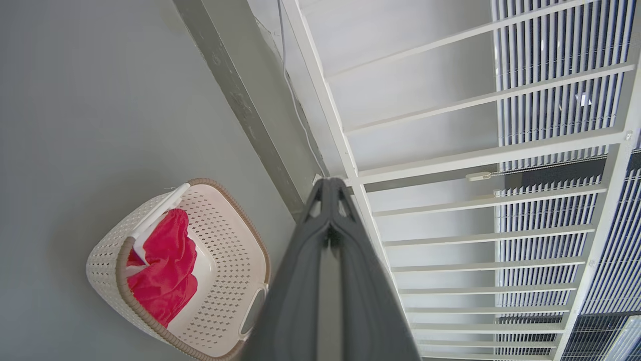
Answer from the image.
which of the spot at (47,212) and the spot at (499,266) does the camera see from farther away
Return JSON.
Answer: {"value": "spot at (499,266)"}
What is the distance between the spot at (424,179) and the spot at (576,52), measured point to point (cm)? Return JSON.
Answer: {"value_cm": 63.7}
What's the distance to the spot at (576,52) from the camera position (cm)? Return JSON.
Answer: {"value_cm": 59.1}
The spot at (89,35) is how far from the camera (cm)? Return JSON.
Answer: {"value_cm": 41.0}
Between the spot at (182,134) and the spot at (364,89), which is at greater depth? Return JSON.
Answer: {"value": "spot at (364,89)"}
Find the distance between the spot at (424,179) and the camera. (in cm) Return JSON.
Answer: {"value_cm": 109.5}
